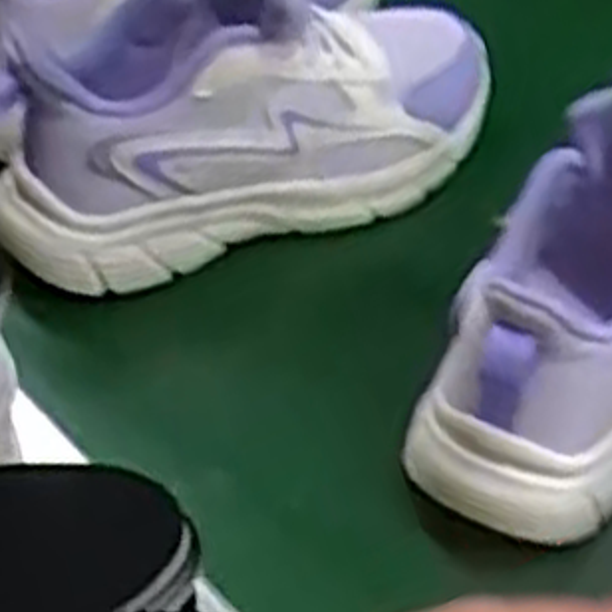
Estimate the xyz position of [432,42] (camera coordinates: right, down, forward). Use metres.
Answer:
(0.057, -0.118, 0.664)

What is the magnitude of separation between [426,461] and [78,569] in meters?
0.16

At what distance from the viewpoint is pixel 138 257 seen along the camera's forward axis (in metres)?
0.61

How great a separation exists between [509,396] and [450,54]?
0.751 feet

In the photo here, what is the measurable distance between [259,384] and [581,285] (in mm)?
136

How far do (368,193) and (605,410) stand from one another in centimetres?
18.0

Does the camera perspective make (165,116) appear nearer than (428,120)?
Yes

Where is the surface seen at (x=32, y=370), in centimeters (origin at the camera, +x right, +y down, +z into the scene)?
(-11.3, 2.7, 59.6)

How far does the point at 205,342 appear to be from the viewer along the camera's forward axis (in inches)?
24.21

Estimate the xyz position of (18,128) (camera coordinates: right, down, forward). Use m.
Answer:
(-0.119, -0.074, 0.605)

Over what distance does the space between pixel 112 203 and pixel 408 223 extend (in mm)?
145

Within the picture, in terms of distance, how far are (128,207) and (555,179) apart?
17.3 cm

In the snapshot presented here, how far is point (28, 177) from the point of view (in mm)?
587

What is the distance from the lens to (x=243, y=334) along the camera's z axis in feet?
2.02

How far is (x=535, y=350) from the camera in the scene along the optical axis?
18.89 inches

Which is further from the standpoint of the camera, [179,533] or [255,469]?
[255,469]

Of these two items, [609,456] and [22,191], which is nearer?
[609,456]

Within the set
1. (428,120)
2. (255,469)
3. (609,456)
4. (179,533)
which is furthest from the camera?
(428,120)

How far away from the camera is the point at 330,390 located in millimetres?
598

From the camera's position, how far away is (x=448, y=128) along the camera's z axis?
0.67 metres

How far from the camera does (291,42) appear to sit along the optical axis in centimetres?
60.2

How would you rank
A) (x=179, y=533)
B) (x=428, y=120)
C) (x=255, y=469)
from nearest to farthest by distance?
1. (x=179, y=533)
2. (x=255, y=469)
3. (x=428, y=120)

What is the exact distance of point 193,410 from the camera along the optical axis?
59.4cm
